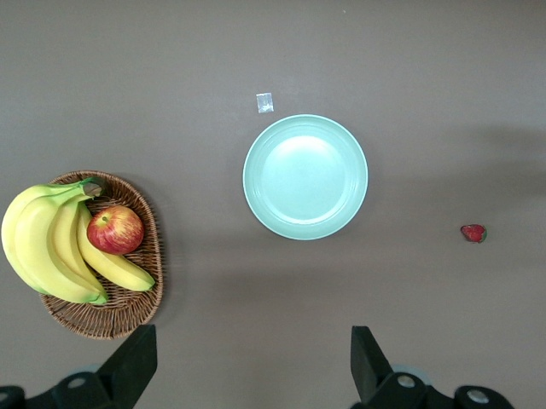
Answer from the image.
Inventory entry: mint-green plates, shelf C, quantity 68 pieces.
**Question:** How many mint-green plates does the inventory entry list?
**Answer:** The entry lists 68 pieces.

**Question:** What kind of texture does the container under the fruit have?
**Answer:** It has a woven, wicker-like texture.

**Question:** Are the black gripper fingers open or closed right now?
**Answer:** The gripper is open, with a wide gap between its two fingers.

**Question:** What depth would a depth sensor at the camera report for the brown wicker basket at [141, 311] in centimeters?
**Answer:** 55.3

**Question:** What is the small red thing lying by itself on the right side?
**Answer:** A strawberry

